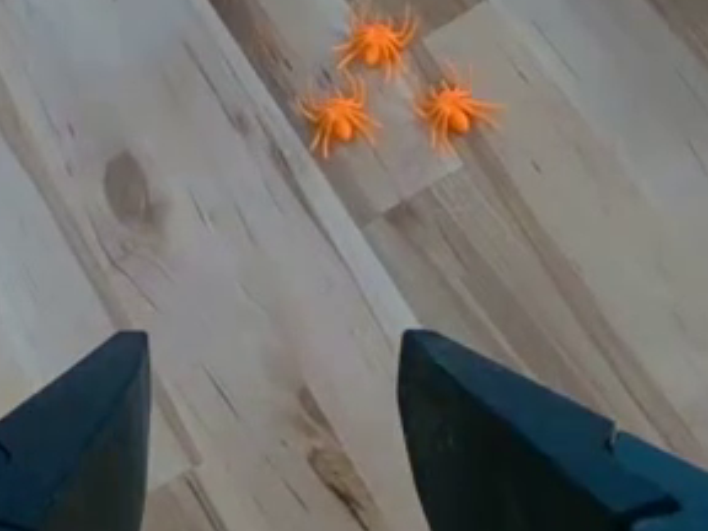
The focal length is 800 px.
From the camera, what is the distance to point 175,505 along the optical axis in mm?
272

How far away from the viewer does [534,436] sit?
78mm

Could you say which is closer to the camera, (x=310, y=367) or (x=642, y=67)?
(x=310, y=367)

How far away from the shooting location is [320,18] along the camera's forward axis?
308mm

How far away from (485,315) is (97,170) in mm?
153

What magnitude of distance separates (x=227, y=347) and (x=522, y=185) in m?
0.119

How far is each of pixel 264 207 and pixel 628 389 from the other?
0.445 ft

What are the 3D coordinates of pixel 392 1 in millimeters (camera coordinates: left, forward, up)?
(-14, 309, 102)

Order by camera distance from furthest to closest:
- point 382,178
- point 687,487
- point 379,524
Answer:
point 382,178 > point 379,524 > point 687,487

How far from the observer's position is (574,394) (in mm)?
280

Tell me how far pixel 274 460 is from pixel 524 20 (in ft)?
0.603

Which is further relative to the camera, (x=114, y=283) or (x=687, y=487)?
(x=114, y=283)

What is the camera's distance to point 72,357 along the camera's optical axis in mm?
282

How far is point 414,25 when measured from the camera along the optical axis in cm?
30.6

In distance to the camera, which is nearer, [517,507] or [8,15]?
[517,507]

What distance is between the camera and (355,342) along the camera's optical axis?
0.928 ft

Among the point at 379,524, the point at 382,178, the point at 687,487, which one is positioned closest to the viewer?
the point at 687,487

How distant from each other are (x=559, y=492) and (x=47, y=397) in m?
0.049

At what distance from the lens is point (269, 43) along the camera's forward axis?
30.6 cm

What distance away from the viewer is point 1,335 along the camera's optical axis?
284mm

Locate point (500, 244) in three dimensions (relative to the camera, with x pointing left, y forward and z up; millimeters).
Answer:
(-49, 290, 8)

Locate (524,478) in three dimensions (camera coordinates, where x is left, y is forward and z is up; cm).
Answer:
(-1.5, 7.7, -1.9)

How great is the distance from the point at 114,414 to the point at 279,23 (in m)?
0.256
